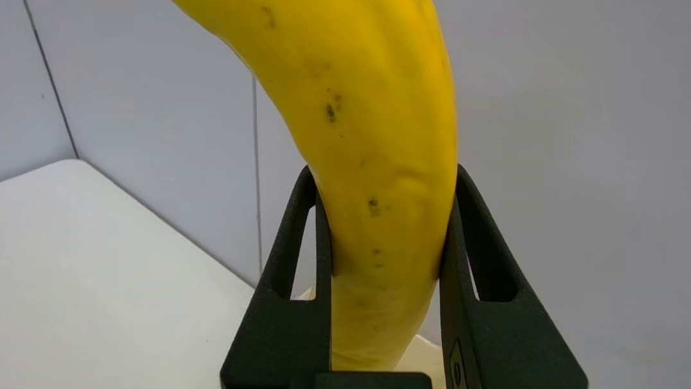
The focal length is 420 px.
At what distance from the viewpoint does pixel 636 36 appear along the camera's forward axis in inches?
6.20

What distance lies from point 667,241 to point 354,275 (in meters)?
0.160

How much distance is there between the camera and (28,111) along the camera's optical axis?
0.562 metres

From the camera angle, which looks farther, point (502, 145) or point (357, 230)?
point (502, 145)

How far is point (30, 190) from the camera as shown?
0.557 meters

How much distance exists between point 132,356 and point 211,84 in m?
0.263

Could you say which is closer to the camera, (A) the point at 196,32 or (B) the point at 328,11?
(B) the point at 328,11

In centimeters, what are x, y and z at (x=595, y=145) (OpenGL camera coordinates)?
(11.1, 2.2, -18.4)

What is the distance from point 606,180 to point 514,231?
0.056 m

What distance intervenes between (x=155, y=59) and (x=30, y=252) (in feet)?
0.930

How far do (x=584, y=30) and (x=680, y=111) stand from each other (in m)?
0.048

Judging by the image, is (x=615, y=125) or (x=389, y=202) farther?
(x=615, y=125)

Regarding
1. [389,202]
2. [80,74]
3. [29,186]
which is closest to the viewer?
[389,202]

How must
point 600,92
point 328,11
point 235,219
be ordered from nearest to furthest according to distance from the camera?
1. point 328,11
2. point 600,92
3. point 235,219

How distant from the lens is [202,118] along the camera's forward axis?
0.377 meters

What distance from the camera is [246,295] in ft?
1.499

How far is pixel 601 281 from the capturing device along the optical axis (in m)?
0.211

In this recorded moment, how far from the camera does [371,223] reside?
0.305 ft

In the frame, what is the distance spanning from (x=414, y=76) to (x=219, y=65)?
0.937 ft

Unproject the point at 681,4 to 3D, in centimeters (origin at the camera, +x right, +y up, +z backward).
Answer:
(11.8, 6.7, -14.5)

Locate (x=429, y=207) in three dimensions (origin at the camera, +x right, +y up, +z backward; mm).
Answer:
(18, -3, -92)

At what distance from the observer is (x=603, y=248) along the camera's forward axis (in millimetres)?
202

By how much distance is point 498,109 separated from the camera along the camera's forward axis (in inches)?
8.03
